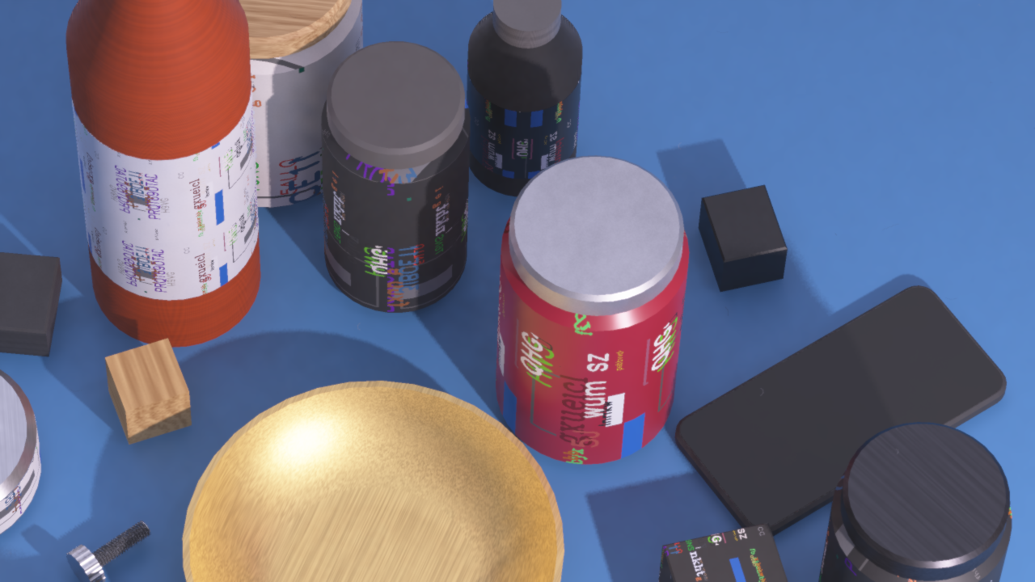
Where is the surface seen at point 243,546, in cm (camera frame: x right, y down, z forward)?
(-11.8, 11.0, 186.3)

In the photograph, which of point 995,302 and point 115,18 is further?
point 995,302

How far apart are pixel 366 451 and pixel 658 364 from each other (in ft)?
0.455

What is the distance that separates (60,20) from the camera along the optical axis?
202.2 cm

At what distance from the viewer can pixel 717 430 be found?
6.244 feet

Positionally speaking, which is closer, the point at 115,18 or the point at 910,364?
the point at 115,18

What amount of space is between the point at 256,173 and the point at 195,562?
0.649 feet

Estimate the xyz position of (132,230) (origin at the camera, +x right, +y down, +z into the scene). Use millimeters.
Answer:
(-165, -26, 1852)

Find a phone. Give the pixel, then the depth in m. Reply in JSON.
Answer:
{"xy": [835, 406], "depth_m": 1.911}

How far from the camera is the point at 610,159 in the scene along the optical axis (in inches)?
71.74

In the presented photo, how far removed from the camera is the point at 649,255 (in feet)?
5.896

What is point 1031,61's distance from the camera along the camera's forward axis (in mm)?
2023

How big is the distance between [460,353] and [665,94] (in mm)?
171

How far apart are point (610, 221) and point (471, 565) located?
171mm

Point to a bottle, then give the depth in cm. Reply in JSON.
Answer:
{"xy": [522, 92], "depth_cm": 190.7}

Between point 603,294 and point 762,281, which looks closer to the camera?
point 603,294

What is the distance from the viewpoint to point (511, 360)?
185.8 centimetres

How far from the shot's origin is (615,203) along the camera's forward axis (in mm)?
1811

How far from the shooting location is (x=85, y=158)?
1.833m
